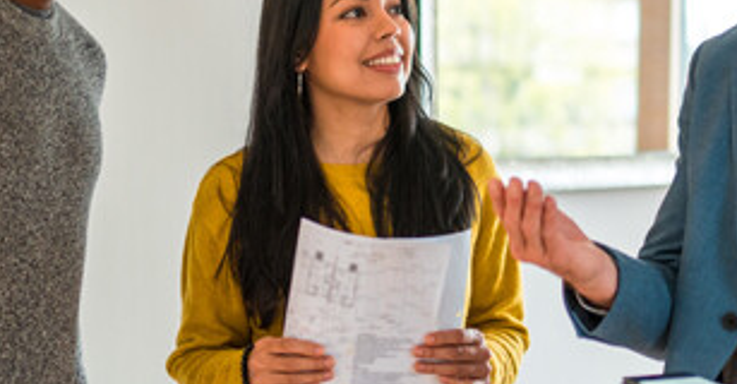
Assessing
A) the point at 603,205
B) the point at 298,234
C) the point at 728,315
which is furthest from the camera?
the point at 603,205

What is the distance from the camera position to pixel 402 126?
2.10 meters

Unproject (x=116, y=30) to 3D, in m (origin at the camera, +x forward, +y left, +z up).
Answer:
(2.47, 0.45, 0.29)

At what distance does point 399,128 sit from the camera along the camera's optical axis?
2.10 meters

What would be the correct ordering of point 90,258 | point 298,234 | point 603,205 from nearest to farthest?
1. point 298,234
2. point 90,258
3. point 603,205

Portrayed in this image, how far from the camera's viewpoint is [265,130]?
204cm

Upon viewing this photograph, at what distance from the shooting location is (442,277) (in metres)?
1.94

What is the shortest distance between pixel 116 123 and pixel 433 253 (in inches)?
31.8

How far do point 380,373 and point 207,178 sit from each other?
1.34 ft

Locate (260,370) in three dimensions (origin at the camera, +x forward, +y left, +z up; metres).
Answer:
(1.90, 0.15, -0.25)

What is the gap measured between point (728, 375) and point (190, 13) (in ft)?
4.49

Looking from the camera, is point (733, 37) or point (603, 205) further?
point (603, 205)

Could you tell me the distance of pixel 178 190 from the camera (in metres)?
2.60

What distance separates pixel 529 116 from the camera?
11.2 feet

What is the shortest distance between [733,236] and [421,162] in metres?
0.58

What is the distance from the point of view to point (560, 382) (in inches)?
136

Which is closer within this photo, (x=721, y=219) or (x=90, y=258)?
(x=721, y=219)

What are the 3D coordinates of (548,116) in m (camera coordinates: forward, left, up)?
(3.47, -0.45, 0.19)

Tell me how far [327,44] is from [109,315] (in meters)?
0.72

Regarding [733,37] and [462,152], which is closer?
[733,37]

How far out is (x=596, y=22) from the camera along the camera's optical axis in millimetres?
3626

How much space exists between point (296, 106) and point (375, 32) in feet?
0.53

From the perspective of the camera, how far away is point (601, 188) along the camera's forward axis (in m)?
3.64
